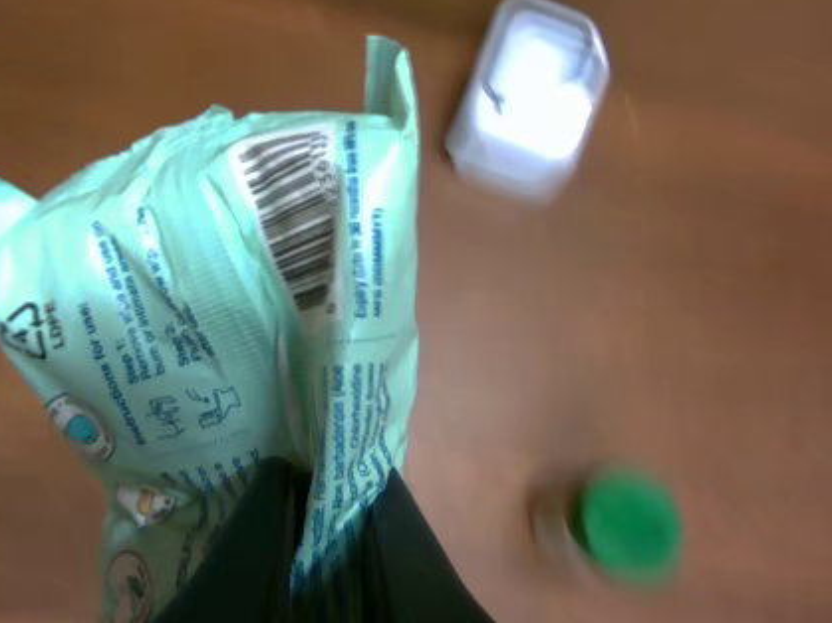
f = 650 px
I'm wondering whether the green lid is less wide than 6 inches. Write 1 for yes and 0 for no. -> 1
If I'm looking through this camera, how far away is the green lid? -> 15.9 inches
